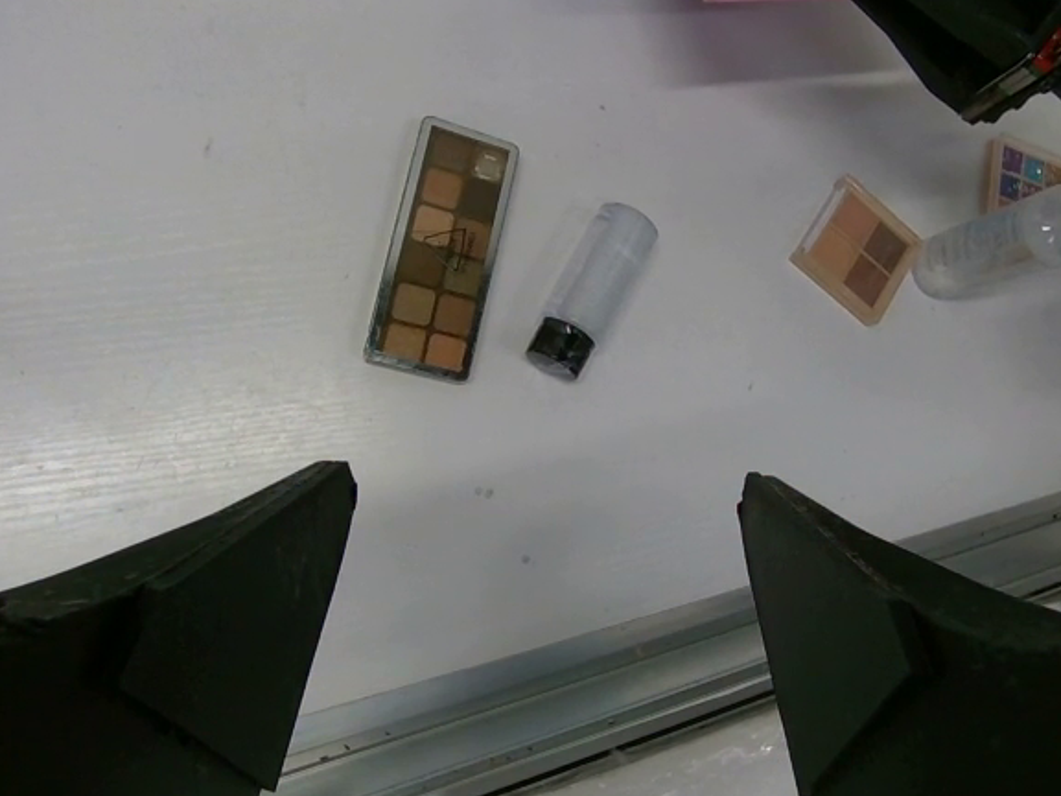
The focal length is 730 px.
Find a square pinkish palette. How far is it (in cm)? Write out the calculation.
Pixel: (855, 249)
Edge pixels: (816, 215), (898, 286)
Apparent size = √((898 − 816)² + (286 − 215)²) = 108 px
Real size ≈ 7.0 cm
Depth = focal length × real size ÷ apparent size = 730 × 7.0 ÷ 108 = 47.3 cm
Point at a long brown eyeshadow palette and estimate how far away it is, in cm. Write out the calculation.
Pixel: (443, 249)
Edge pixels: (414, 372), (469, 131)
Apparent size = √((469 − 414)² + (372 − 131)²) = 247 px
Real size ≈ 12.9 cm
Depth = focal length × real size ÷ apparent size = 730 × 12.9 ÷ 247 = 38.1 cm
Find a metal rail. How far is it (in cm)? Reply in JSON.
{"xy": [719, 636], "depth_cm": 40.1}
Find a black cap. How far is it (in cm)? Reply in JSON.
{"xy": [560, 347], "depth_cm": 35.3}
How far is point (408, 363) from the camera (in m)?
0.35
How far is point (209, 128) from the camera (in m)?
0.34
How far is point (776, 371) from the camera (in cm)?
42.3
